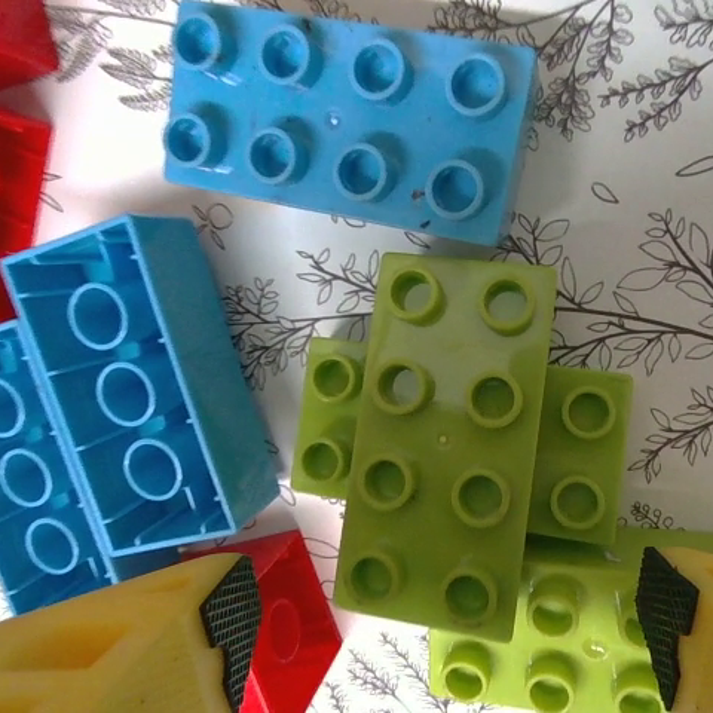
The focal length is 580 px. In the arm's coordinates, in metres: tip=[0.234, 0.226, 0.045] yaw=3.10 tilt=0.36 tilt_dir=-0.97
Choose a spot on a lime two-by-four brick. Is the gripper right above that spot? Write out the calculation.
Lime two-by-four brick: at (446, 446)
Spot straight below the gripper: (451, 568)
Gap right in the image ≈ -0.002 m
Gap up in the image ≈ 0.019 m
Image right, in the arm's axes = (cos(yaw), sin(yaw)) = (cos(3.10), sin(3.10)) = (-0.999, 0.042)
Image up, in the arm's axes = (-sin(yaw), cos(yaw)) = (-0.042, -0.999)
Move = gap right × image right + gap up × image up = -0.002 × (-0.999, 0.042) + 0.019 × (-0.042, -0.999) = (0.001, -0.019) m
Target = tip + move = (0.234, 0.226) + (0.001, -0.019) = (0.235, 0.207) m
Distance to move = √(0.001² + (-0.019)²) = 0.019 m
Lined up (within 0.02 m)? 0.019 < 0.02, so yes
